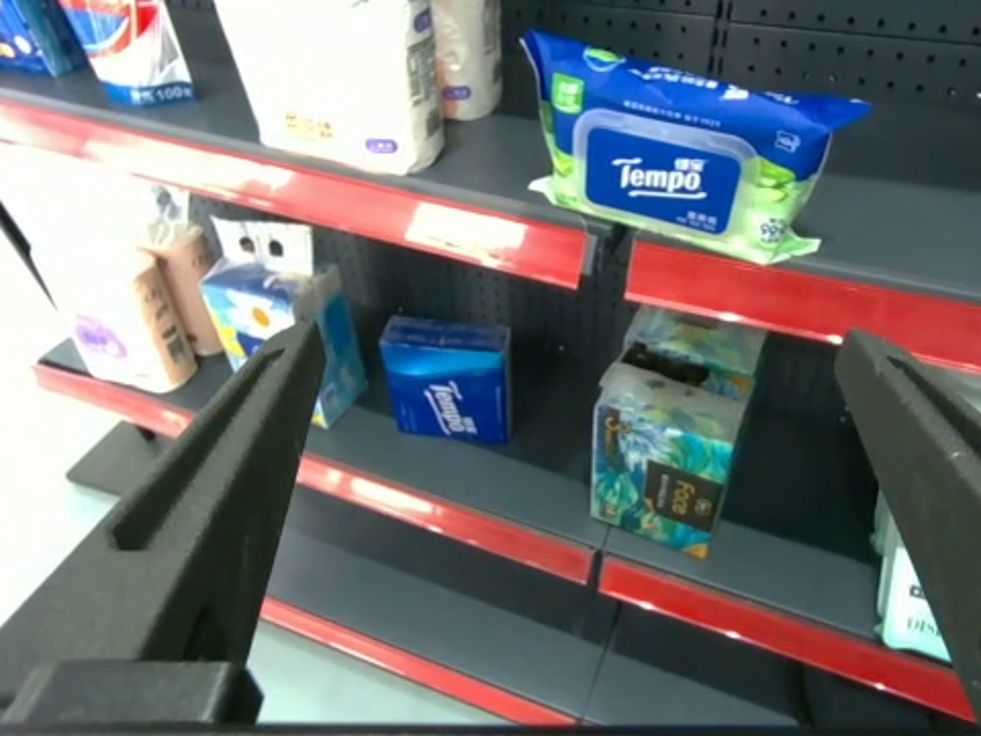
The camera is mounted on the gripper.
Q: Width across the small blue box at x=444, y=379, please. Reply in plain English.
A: It measures about 0.152 m.
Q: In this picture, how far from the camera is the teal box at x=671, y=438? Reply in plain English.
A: 0.617 m.
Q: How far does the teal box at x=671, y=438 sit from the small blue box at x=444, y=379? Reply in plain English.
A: Roughly 0.302 m in a straight line.
